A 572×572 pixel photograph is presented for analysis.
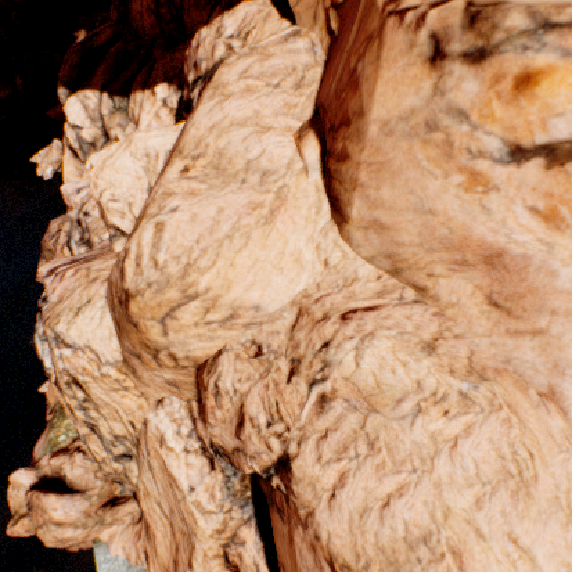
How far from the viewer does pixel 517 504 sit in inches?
180

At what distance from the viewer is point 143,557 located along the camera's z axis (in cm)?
1163

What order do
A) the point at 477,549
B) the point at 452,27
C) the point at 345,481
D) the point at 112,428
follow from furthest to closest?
1. the point at 112,428
2. the point at 452,27
3. the point at 345,481
4. the point at 477,549

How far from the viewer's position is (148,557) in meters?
11.3

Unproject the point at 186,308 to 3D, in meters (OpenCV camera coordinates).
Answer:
(-1.54, 0.36, 6.90)

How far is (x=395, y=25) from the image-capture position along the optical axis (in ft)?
19.6

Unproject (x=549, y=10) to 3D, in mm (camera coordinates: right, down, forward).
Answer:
(2942, -3057, 5100)

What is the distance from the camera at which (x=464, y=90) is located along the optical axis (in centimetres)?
554

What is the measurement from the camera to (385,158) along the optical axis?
6334 mm

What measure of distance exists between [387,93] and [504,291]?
3.13 m

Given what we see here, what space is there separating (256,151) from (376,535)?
248 inches

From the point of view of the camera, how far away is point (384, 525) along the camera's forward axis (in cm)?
470

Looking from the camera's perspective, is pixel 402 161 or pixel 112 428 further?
pixel 112 428

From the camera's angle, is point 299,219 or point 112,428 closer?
point 299,219

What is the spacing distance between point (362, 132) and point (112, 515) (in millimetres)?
11656

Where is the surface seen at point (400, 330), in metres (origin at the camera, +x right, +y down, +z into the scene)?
(1.58, 0.62, 6.03)

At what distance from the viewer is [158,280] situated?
275 inches

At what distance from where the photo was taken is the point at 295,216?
24.4ft

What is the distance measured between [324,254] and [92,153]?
1504cm

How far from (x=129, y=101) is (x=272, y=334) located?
1461 cm

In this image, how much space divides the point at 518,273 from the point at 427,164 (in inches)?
74.4

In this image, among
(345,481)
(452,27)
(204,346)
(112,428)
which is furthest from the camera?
(112,428)

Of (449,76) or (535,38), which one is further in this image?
(449,76)
